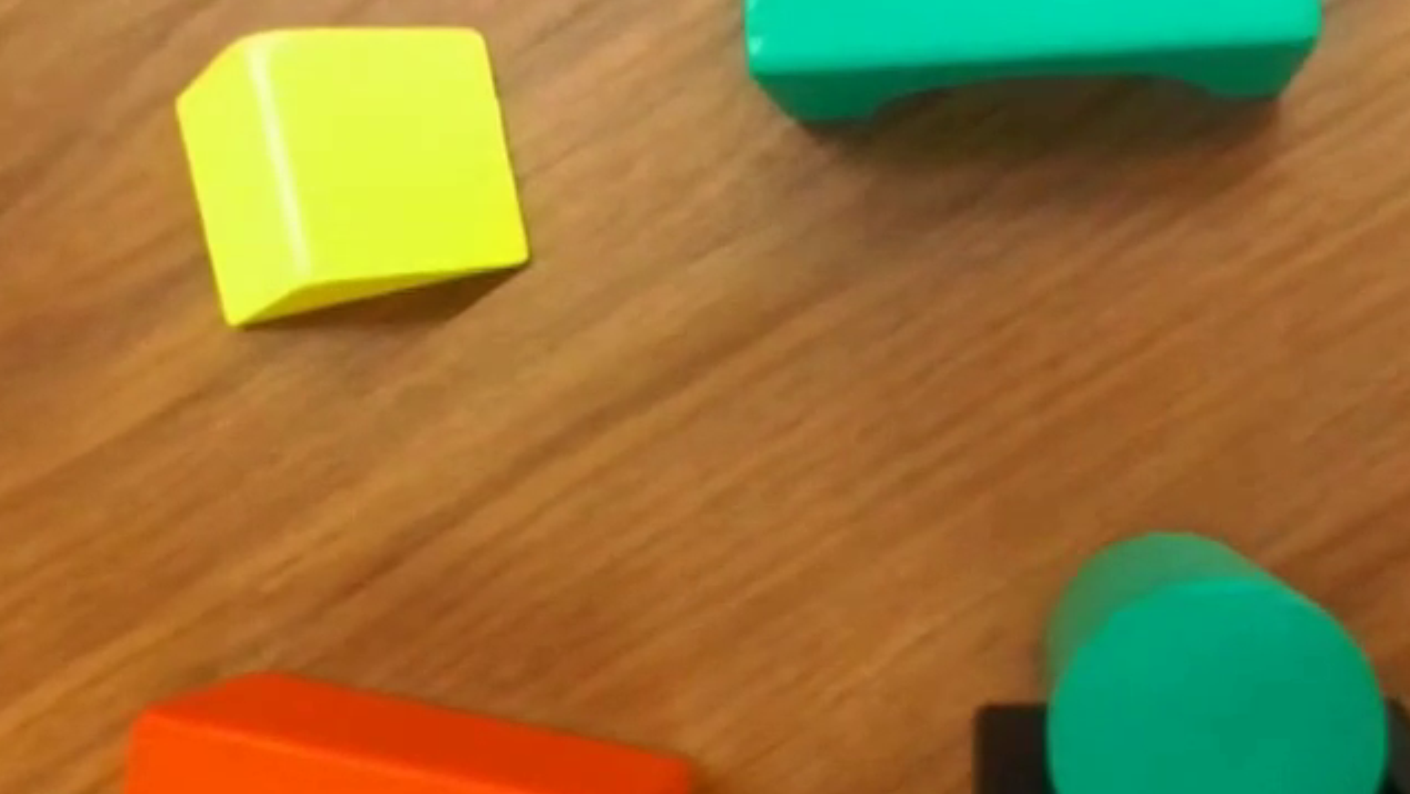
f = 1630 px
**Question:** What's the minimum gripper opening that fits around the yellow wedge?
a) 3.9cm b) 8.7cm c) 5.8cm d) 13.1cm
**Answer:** a)

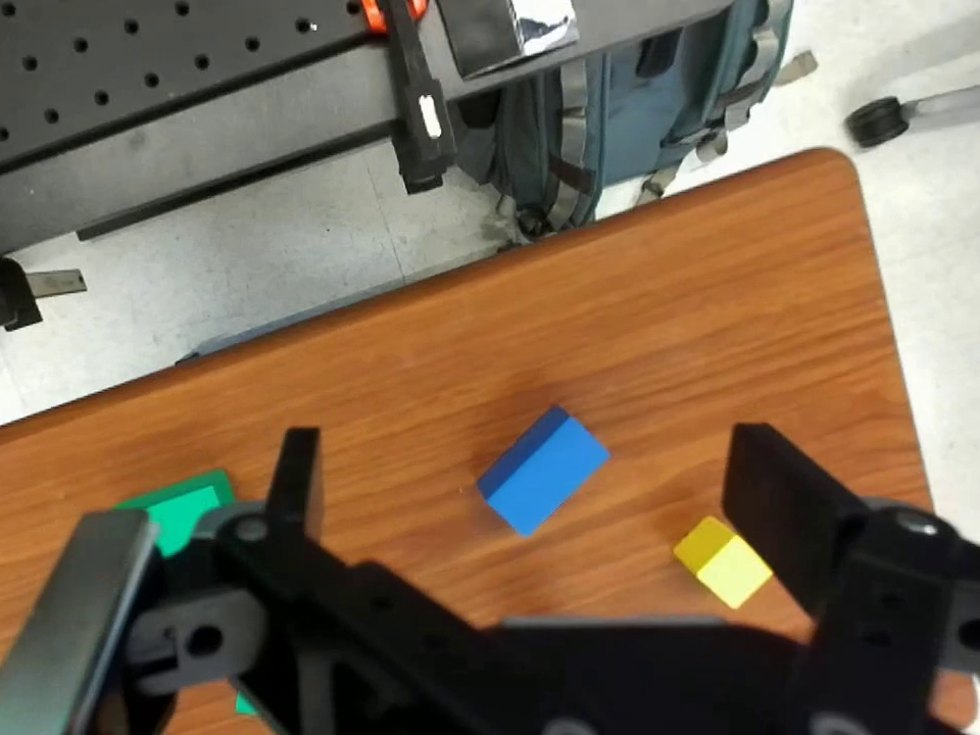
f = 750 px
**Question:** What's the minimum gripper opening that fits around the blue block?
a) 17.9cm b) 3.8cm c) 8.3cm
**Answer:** b)

